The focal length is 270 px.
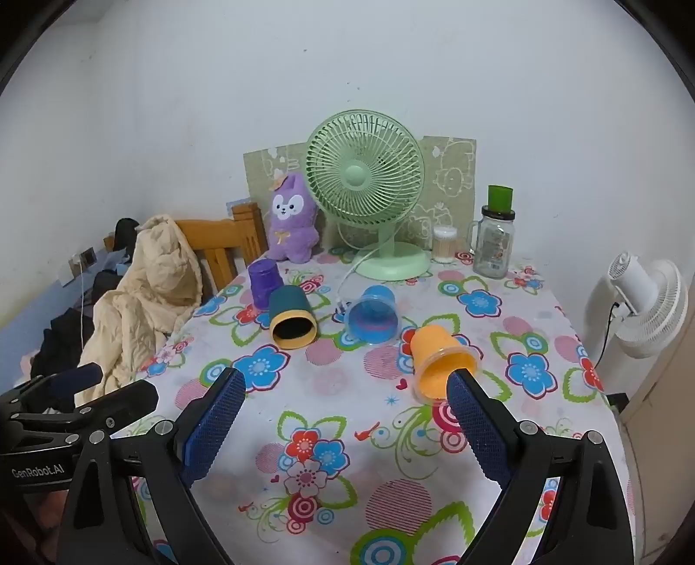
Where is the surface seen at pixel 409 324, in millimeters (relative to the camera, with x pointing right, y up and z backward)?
(99, -41, -403)

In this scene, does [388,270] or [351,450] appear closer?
[351,450]

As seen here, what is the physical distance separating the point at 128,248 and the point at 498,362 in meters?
1.163

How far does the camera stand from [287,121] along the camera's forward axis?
0.558 m

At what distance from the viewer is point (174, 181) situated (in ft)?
2.325

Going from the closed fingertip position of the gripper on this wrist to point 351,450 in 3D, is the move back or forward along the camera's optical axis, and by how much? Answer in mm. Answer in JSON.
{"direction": "forward", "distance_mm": 109}

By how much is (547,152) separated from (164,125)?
3.696ft

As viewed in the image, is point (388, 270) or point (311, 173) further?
point (388, 270)

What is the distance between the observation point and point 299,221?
601 mm

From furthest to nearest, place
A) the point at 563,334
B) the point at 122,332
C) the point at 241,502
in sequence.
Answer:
the point at 122,332, the point at 563,334, the point at 241,502

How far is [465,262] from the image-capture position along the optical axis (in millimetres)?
572

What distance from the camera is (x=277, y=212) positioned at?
61.0cm

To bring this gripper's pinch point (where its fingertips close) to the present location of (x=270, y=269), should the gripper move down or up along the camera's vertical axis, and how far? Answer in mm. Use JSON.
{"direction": "up", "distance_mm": 85}

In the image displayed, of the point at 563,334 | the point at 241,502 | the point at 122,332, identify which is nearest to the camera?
the point at 241,502

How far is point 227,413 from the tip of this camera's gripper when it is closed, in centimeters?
6.1

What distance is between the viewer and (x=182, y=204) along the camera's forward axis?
0.748 meters

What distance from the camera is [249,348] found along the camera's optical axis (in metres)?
0.388

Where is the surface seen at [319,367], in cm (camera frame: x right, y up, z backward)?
(-3.4, -9.2, -34.5)

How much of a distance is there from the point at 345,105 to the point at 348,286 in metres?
0.427

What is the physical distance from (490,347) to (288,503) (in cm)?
32.2

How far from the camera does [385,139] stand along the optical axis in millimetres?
367

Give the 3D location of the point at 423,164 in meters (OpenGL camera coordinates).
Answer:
(0.124, 0.211, -0.376)

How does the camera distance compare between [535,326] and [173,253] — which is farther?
[173,253]

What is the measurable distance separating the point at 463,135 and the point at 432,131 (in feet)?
0.241

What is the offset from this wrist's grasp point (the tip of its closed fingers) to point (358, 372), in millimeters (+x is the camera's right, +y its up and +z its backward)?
(16, -59, -202)

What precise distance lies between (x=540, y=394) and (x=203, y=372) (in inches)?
18.18

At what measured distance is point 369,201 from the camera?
0.422 meters
